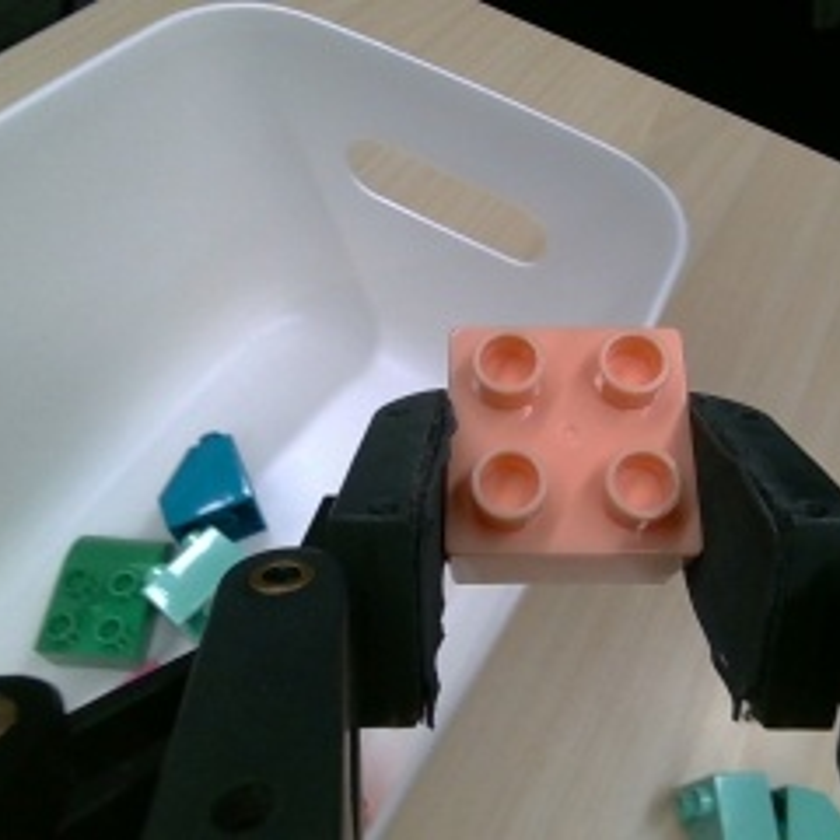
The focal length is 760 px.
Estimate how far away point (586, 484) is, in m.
0.087
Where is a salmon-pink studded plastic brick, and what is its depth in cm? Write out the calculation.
Position in the image: (572, 505)
Endpoints: (574, 330), (574, 579)
Span in the image = 579 - 330 = 249 px
Actual span ≈ 3.0 cm
Distance = focal length · actual span / span in the image = 760 · 3.0 / 249 = 9.2 cm
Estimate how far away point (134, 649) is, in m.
0.255
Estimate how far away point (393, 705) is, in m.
0.070
